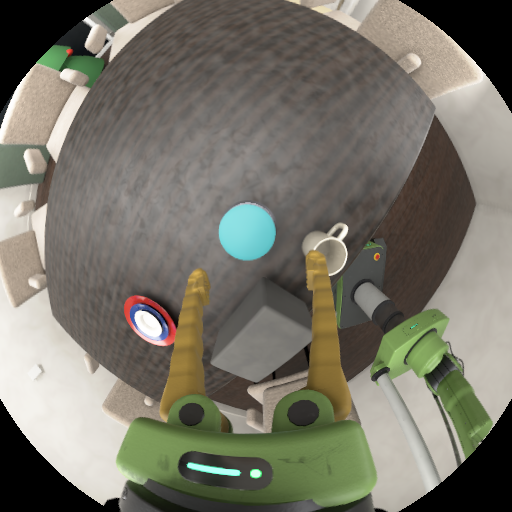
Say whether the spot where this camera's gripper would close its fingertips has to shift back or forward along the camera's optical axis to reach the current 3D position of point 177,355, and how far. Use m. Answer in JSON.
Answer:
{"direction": "back", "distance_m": 0.105}

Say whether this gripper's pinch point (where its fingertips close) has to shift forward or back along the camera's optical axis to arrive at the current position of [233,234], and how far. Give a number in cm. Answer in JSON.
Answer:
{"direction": "forward", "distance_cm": 16.1}

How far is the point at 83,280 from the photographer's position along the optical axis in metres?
0.441

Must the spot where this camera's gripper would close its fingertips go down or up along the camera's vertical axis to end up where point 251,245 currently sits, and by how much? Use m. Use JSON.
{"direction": "up", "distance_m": 0.035}

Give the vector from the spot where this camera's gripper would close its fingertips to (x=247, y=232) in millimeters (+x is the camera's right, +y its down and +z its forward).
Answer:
(-17, -59, 160)

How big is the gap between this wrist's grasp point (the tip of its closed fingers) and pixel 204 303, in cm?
6.0

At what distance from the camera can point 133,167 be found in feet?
1.093

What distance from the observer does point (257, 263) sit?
408mm

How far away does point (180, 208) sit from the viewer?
14.54 inches

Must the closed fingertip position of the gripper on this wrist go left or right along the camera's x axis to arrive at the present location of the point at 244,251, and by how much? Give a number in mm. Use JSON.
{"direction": "left", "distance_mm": 23}

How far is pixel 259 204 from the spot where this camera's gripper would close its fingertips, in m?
0.225

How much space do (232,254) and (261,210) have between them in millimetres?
103

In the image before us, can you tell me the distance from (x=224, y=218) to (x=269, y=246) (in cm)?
10.2

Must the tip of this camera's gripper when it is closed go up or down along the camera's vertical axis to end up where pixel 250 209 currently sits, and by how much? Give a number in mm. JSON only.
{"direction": "up", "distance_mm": 101}

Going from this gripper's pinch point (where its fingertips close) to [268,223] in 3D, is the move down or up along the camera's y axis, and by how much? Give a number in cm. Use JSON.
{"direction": "up", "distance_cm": 7.5}

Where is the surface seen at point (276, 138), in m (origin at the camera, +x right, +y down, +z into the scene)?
(0.044, -0.252, 0.320)

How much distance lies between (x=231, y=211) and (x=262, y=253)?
0.101 m

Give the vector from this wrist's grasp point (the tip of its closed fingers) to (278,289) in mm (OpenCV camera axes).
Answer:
(51, 62, 225)

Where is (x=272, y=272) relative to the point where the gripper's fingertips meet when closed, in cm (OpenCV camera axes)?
(3.9, 2.5, 24.2)

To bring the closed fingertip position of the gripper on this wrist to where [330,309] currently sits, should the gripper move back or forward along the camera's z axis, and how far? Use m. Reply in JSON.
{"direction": "back", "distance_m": 0.089}
